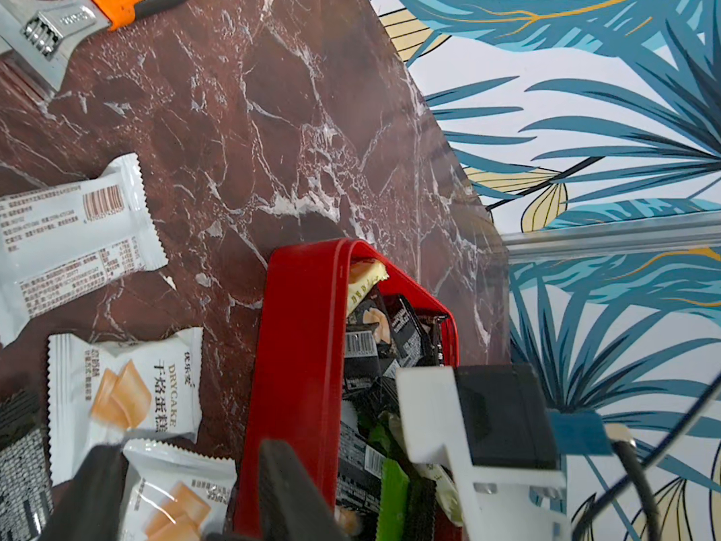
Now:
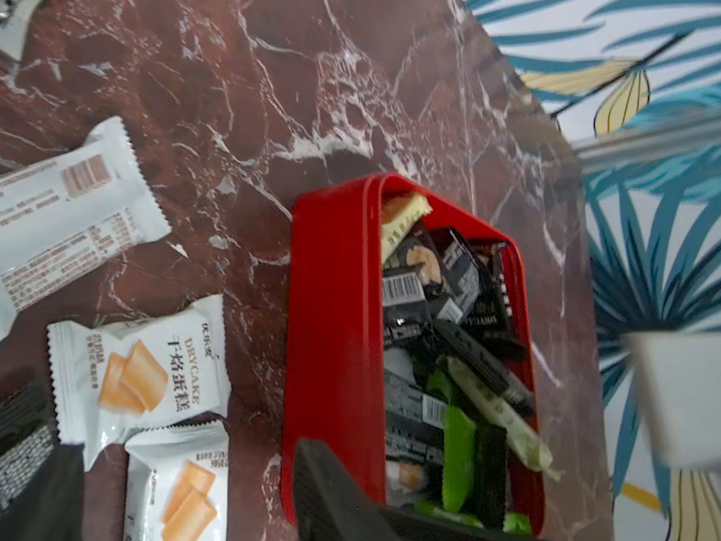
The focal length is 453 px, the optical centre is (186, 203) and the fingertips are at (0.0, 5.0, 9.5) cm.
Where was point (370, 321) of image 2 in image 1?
[331, 369]
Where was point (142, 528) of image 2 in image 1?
[123, 532]
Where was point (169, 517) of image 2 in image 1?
[153, 531]
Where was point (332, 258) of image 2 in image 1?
[302, 307]
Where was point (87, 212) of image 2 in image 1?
[100, 235]
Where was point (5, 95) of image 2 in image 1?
[38, 118]
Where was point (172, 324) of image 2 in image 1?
[159, 349]
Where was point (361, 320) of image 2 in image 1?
[324, 367]
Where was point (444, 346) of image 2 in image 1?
[388, 402]
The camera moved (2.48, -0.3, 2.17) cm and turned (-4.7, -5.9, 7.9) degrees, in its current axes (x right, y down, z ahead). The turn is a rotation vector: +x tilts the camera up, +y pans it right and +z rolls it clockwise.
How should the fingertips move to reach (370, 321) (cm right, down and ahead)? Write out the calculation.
Match in image 1: (331, 369)
Lens distortion: small
Corrected for the turn = (331, 369) rotated by (4.7, 5.9, -7.9) degrees = (400, 309)
Disparity in x = 400 - 370 = 30 px
Pixels from centre = 400 - 186 = 214 px
Depth = (focal length * move right - pixels from centre * move ahead) / disparity = (453 * 2.48 - 214 * 2.17) / 30 = (1123.44 - 464.38) / 30 = 659.06 / 30 = 22.0 cm
Right of the camera: about 8.9 cm
Down from the camera: about 5.3 cm
From the fingertips = (right, down, depth) - fingertips = (8.9, 5.3, 22.0) - (0.0, 5.0, 9.5) = (8.9, 0.3, 12.5) cm
Between the fingers? no
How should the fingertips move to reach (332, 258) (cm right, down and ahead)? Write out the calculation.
Match in image 1: (302, 307)
Lens distortion: small
Corrected for the turn = (302, 307) rotated by (4.7, 5.9, -7.9) degrees = (362, 251)
Disparity in x = 362 - 332 = 30 px
Pixels from centre = 362 - 186 = 176 px
Depth = (focal length * move right - pixels from centre * move ahead) / disparity = (453 * 2.48 - 176 * 2.17) / 30 = (1123.44 - 381.92) / 30 = 741.52 / 30 = 24.7 cm
Right of the camera: about 7.9 cm
Down from the camera: about 2.8 cm
From the fingertips = (right, down, depth) - fingertips = (7.9, 2.8, 24.7) - (0.0, 5.0, 9.5) = (7.9, -2.2, 15.2) cm
Between the fingers? no
